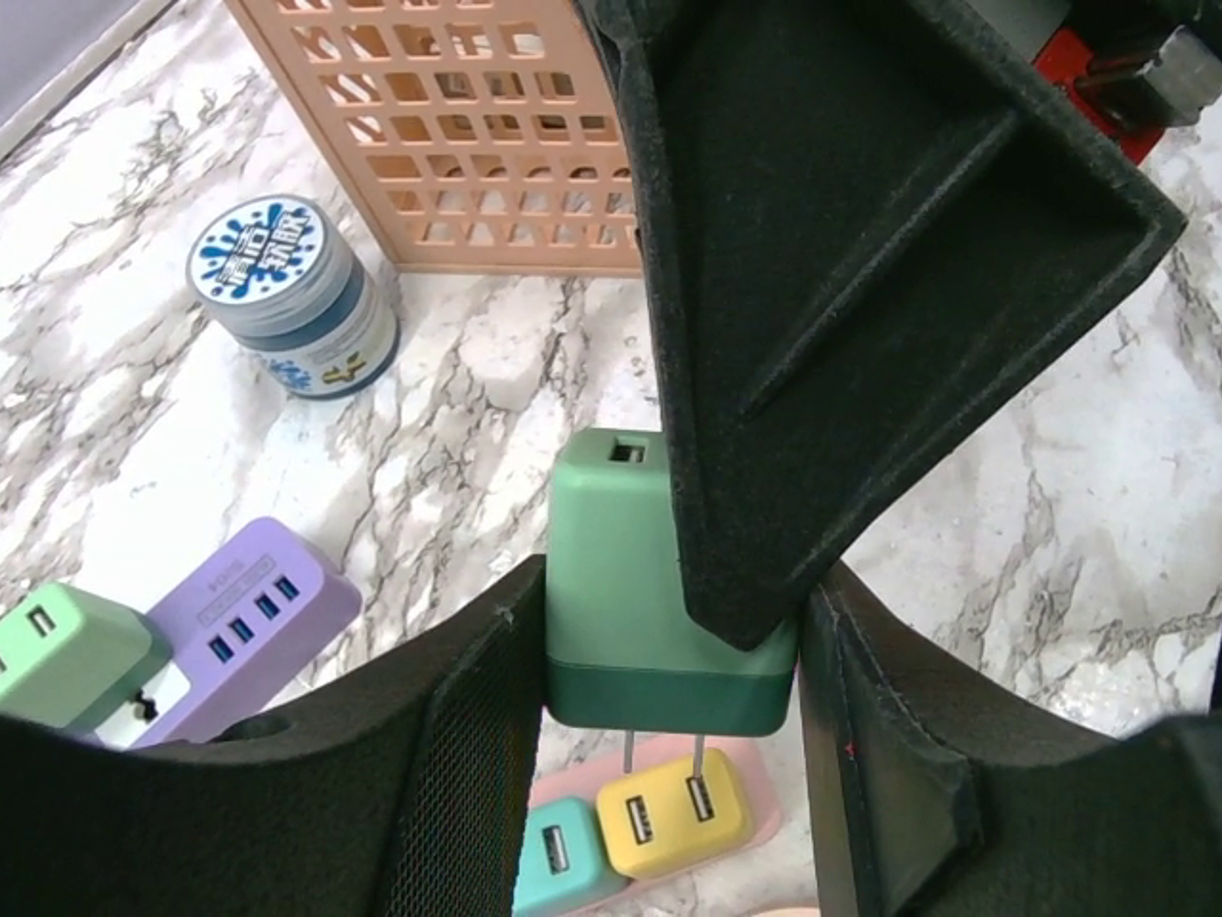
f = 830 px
- distance camera the purple power strip
Give it in meters.
- Roughly 0.319 m from the viewpoint.
- Edge to edge, how wide is the blue-white lid in meters?
- I'd say 0.059 m.
- Between the teal plug at column 650, row 677 and the blue-white lid, which is at greater depth?
- the blue-white lid
